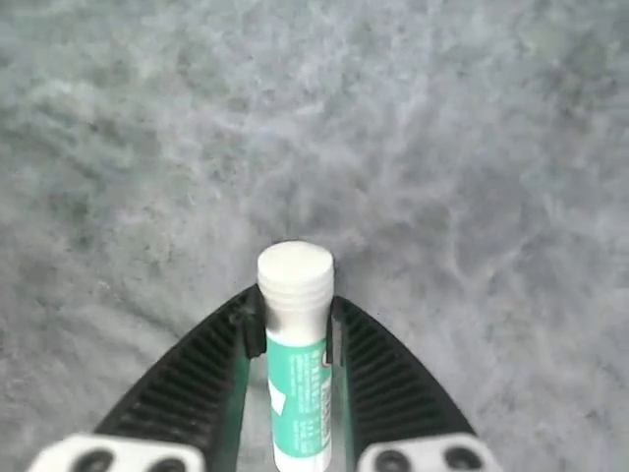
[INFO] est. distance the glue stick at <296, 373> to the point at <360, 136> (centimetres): 6.8
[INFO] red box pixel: Not in this picture.
